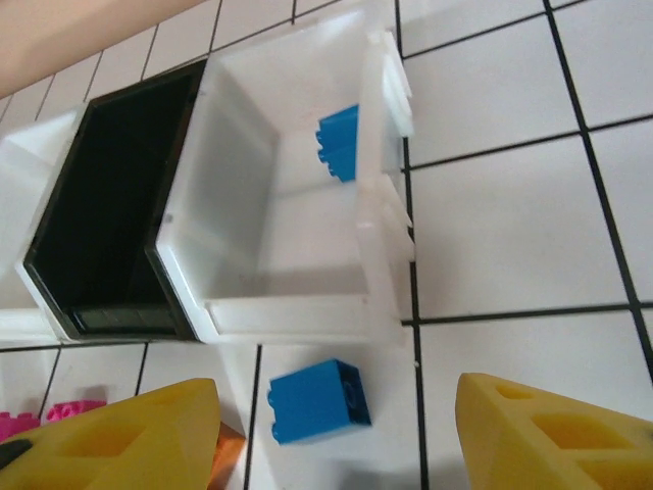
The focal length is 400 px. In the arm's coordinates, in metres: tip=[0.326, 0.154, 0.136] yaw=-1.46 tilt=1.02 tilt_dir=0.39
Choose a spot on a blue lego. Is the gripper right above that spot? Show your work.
Blue lego: at (316, 400)
Spot straight below the gripper: (442, 432)
Error right in the picture ≈ -0.051 m
Error up in the picture ≈ 0.015 m
Picture right, in the arm's axes = (cos(yaw), sin(yaw)) = (cos(-1.46), sin(-1.46)) = (0.111, -0.994)
Picture up, in the arm's axes = (-sin(yaw), cos(yaw)) = (0.994, 0.111)
Move = error right × picture right + error up × picture up = -0.051 × (0.111, -0.994) + 0.015 × (0.994, 0.111) = (0.009, 0.052) m
Goal = tip + move = (0.326, 0.154) + (0.009, 0.052) = (0.335, 0.206) m
Distance to move = √(0.009² + 0.052²) = 0.053 m
Lined up (within 0.02 m)? 0.053 ≥ 0.02, so no
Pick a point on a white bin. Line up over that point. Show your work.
White bin: at (278, 252)
Spot straight below the gripper: (442, 432)
Error right in the picture ≈ -0.092 m
Error up in the picture ≈ 0.116 m
Picture right, in the arm's axes = (cos(yaw), sin(yaw)) = (cos(-1.46), sin(-1.46)) = (0.111, -0.994)
Picture up, in the arm's axes = (-sin(yaw), cos(yaw)) = (0.994, 0.111)
Move = error right × picture right + error up × picture up = -0.092 × (0.111, -0.994) + 0.116 × (0.994, 0.111) = (0.105, 0.104) m
Goal = tip + move = (0.326, 0.154) + (0.105, 0.104) = (0.431, 0.258) m
Distance to move = √(0.105² + 0.104²) = 0.148 m
Lined up before the move (within 0.02 m)? 0.148 ≥ 0.02, so no
